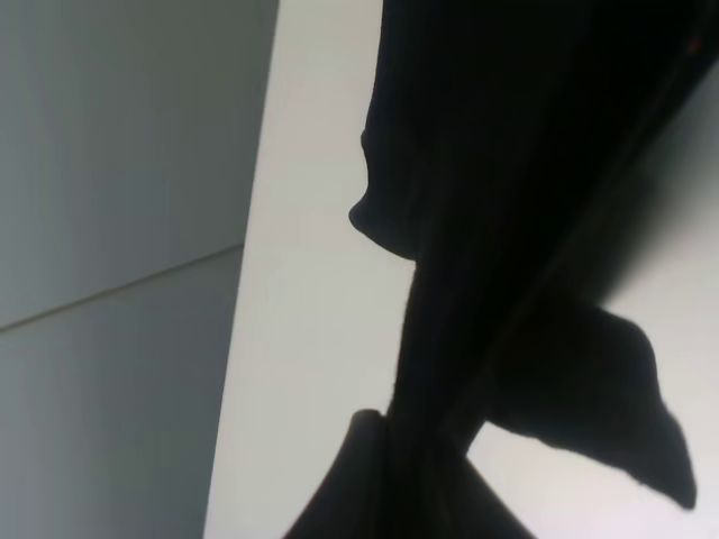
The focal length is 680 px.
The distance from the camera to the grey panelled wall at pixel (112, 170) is 0.51 m.
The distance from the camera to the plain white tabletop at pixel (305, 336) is 0.43 m.
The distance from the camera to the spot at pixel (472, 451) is 0.37 m.
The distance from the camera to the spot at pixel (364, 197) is 0.37 m.
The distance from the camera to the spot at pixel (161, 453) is 0.68 m.
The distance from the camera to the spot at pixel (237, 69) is 0.58 m.
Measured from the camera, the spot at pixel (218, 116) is 0.58 m away.
